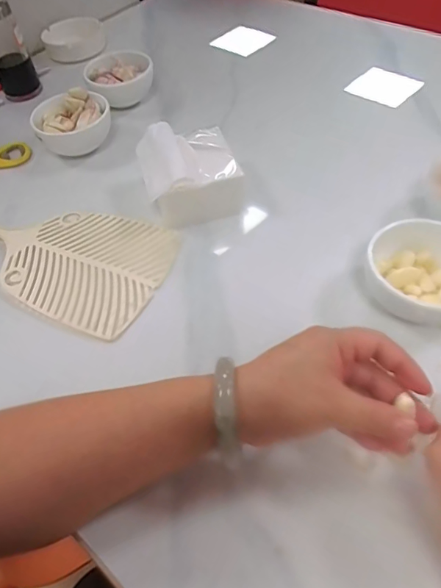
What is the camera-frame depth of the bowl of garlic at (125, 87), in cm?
63.6
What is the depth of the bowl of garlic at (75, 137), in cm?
56.7
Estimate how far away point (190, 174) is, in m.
0.435
